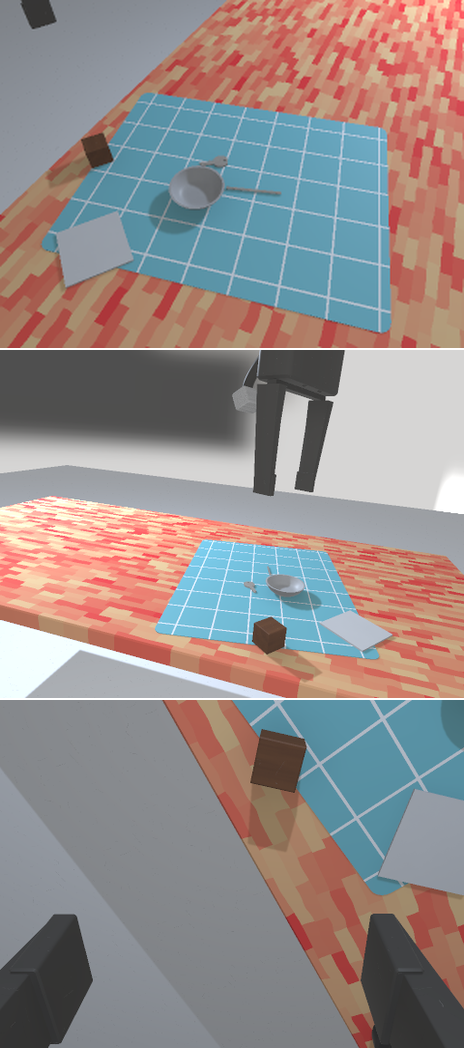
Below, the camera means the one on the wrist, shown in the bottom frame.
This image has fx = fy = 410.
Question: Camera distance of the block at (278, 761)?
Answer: 28.8 centimetres

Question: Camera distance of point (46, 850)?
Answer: 111.6 centimetres

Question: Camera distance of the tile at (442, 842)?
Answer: 33.5 centimetres

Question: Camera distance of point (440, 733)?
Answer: 29.7 centimetres

